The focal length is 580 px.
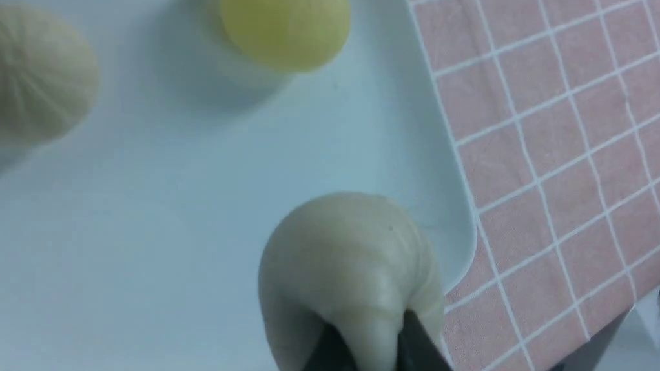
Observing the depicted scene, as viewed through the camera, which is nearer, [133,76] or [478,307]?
[133,76]

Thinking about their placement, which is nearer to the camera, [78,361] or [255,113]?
[78,361]

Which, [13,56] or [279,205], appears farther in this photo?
[279,205]

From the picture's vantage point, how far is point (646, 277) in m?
0.372

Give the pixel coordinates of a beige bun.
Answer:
(347, 266)

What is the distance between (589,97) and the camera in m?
0.367

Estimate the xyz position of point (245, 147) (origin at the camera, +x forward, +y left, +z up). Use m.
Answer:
(0.244, 0.035, 0.016)

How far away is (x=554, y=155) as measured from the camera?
34.8 cm

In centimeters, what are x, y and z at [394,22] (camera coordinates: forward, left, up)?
(28.5, -3.2, 7.9)

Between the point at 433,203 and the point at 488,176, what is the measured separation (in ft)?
0.190

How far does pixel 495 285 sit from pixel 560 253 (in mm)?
54

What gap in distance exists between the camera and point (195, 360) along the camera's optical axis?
22.4cm

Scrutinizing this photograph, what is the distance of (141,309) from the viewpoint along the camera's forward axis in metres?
0.216

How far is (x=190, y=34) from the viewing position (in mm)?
237

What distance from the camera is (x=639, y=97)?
38.8 centimetres

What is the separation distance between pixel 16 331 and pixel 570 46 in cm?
33.3

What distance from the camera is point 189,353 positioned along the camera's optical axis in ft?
0.731

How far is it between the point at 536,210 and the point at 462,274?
82 millimetres
